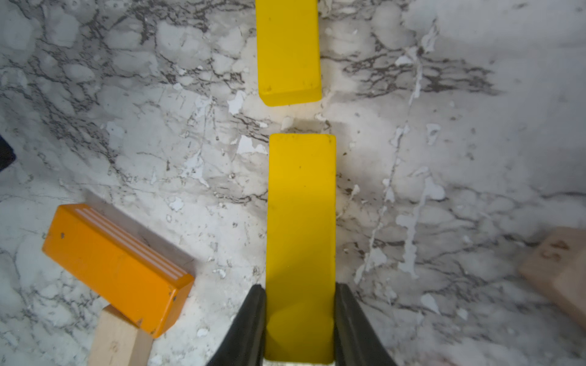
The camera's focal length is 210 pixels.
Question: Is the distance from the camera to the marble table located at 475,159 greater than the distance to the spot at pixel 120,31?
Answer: Nope

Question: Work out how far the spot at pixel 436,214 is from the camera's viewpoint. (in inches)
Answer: Estimated at 3.7 inches.

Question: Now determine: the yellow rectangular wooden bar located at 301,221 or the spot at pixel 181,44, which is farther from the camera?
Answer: The spot at pixel 181,44 is further away.

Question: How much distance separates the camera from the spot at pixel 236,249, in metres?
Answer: Roughly 0.111 metres.

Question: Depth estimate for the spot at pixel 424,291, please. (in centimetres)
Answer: Close to 9.5 centimetres.

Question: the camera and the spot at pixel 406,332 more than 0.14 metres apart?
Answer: Nope

